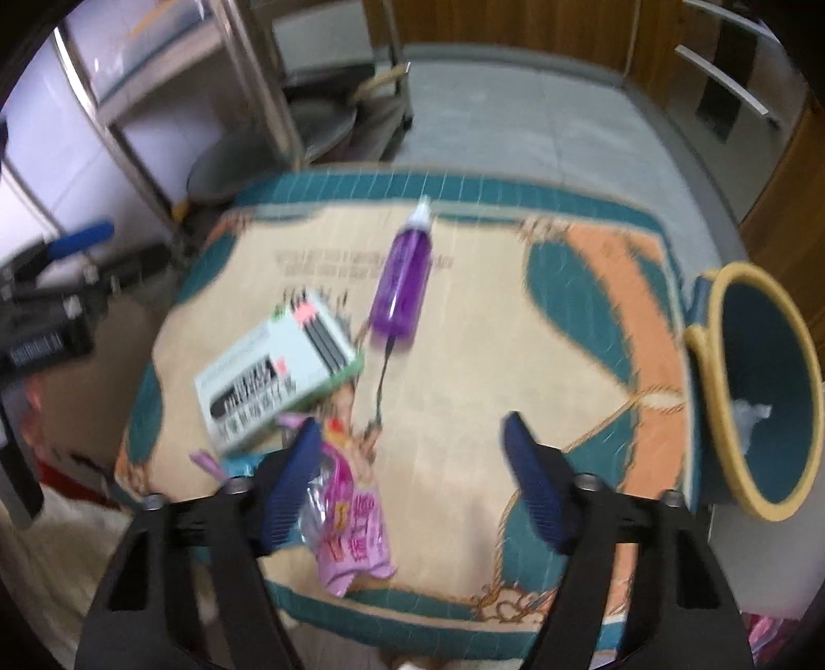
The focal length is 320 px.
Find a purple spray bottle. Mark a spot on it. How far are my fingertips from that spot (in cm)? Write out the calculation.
Where the fingertips would meet: at (415, 428), depth ≈ 12.9 cm
Purple spray bottle: at (399, 296), depth ≈ 21.6 cm
Forward = object depth − fingertip depth = 21.6 − 12.9 = 8.7 cm
Right of the fingertips ≈ -1.0 cm
Down from the fingertips ≈ -6.7 cm
Total distance = √(forward² + right² + down²) = √(8.7² + (-1.0)² + (-6.7)²) = 11.0 cm
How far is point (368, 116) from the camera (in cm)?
60.4
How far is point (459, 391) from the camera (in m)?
0.207
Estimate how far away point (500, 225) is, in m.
0.261
